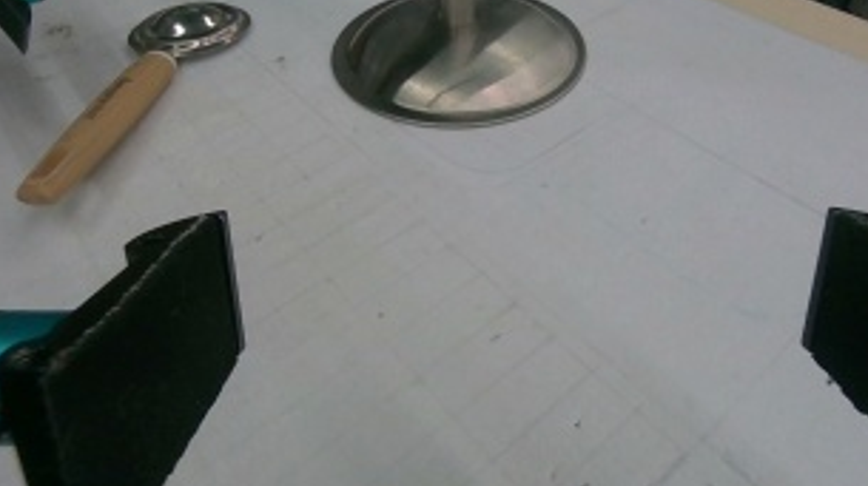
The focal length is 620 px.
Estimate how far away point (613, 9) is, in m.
0.395
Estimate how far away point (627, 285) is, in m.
0.243
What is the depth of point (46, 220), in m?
0.275
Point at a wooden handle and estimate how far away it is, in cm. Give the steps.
Position in the image: (101, 126)
Edges: (81, 114), (114, 146)
Size in pixels = √((114 − 81)² + (146 − 114)²) = 46 px
Real size ≈ 2.0 cm
Depth = focal length × real size ÷ size in pixels = 620 × 2.0 ÷ 46 = 27.0 cm
